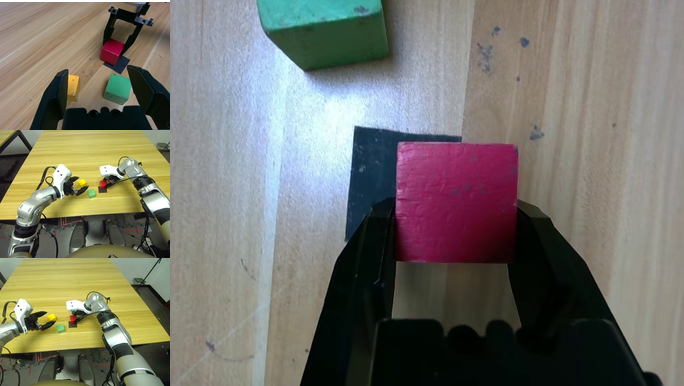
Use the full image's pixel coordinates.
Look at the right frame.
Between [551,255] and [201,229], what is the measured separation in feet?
0.49

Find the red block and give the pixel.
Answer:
(455, 201)

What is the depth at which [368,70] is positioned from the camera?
5.68 inches

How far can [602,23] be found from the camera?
14.7 cm

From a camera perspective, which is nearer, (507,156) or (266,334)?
(507,156)

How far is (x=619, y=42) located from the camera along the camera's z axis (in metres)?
0.15

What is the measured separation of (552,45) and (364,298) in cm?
13.9

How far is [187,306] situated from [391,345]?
0.449ft

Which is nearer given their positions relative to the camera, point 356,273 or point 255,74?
point 356,273

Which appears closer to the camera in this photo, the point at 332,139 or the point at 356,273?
the point at 356,273

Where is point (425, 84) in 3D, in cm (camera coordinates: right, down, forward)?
(0.1, -5.0, 14.6)

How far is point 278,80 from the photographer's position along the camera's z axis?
142 millimetres

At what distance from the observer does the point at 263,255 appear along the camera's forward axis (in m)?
0.15

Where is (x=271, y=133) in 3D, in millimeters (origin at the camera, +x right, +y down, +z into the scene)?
(-69, -27, 143)

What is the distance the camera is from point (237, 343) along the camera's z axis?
14.7cm

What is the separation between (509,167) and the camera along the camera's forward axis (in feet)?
0.34

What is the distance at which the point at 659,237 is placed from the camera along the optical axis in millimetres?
153

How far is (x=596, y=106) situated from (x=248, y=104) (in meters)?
0.16
